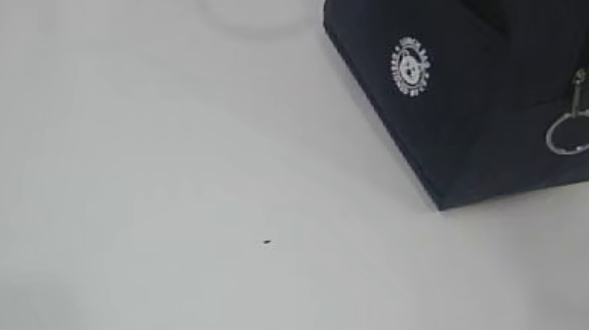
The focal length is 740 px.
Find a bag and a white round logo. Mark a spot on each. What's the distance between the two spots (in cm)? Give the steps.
Bag: at (489, 32), depth ≈ 37.8 cm
White round logo: at (409, 59), depth ≈ 45.0 cm
Offset in the image plane ≈ 3.2 cm
Depth offset = 45.0 − 37.8 = 7.2 cm
Total distance = √(offset in the image plane² + depth offset²) = √(3.2² + 7.2²) = 7.9 cm
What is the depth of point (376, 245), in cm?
44.8
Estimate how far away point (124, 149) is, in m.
0.504
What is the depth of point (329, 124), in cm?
51.3
